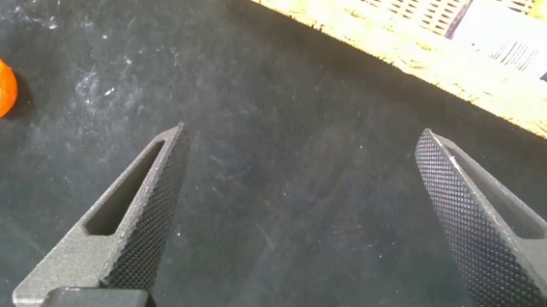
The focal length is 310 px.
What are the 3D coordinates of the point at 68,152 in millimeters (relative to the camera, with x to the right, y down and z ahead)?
(-209, -1, 321)

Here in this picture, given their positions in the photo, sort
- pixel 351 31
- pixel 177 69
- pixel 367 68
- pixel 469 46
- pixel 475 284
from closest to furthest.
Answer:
pixel 475 284, pixel 469 46, pixel 351 31, pixel 367 68, pixel 177 69

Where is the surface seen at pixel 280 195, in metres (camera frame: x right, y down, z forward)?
(0.007, 0.037, 0.278)

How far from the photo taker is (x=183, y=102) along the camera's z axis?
302 mm

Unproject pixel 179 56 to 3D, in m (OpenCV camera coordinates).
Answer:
(-0.091, -0.094, 0.306)

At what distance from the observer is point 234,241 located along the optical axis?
284 millimetres

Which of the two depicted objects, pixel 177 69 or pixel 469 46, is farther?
pixel 177 69

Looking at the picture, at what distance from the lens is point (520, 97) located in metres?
0.203

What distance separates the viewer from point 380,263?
0.258 meters

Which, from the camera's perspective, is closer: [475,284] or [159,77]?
[475,284]

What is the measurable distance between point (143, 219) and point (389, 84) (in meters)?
0.238

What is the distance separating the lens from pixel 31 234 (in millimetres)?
322

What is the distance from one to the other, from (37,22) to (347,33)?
1.077ft

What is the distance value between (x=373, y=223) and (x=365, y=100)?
4.12 inches

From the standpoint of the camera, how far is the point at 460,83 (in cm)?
23.1

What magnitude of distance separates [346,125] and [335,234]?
3.67 inches

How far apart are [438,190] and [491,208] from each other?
26mm

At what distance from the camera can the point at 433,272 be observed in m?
0.250

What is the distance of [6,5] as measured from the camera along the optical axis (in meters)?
0.348

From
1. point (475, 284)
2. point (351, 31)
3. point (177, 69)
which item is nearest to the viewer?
point (475, 284)

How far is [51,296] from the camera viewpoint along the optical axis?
0.064 meters

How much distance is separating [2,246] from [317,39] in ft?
1.246

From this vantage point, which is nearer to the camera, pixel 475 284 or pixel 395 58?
pixel 475 284
